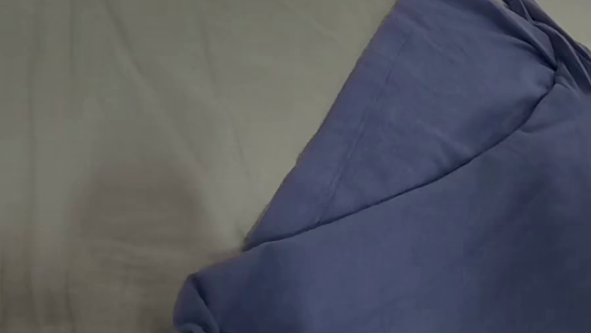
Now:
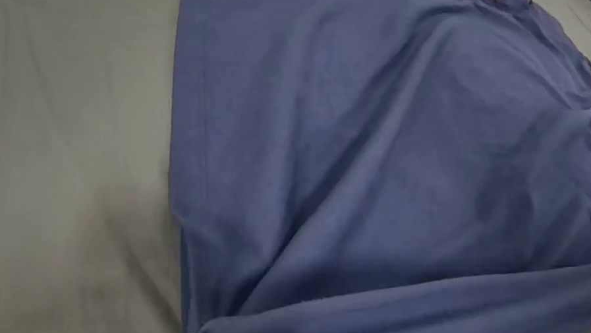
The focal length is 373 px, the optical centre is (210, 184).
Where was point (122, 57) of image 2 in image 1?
[215, 15]
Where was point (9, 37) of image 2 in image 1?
out of view
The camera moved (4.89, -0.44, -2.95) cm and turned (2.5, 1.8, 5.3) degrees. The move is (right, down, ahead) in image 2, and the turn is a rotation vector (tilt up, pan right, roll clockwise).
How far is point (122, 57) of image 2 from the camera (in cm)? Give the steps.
Same point in image 1: (215, 15)
Lens distortion: too large to triangulate
Depth by eye ≈ 24.8 cm
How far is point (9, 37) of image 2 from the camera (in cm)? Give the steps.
Same point in image 1: out of view, so can't triangulate
Depth by eye ≈ 25.5 cm
